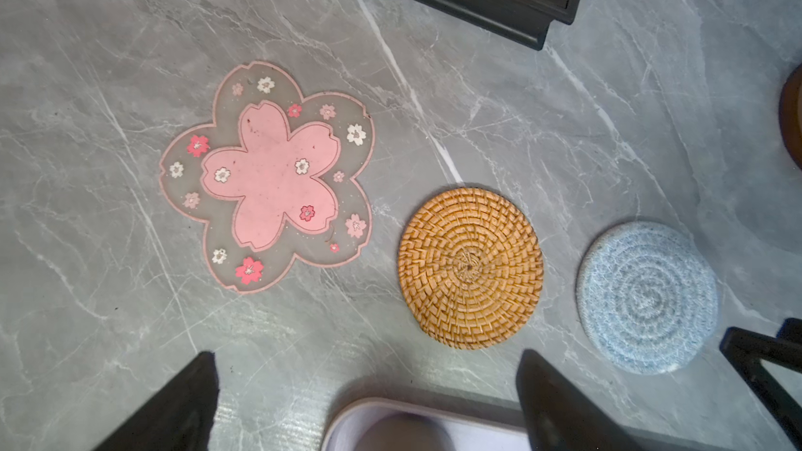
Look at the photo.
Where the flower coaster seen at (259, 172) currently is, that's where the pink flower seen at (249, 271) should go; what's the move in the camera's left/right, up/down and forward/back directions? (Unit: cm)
right: 0.4 centimeters, up: 6.5 centimeters and forward: 0.7 centimeters
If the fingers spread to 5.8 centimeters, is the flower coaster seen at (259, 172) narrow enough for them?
no
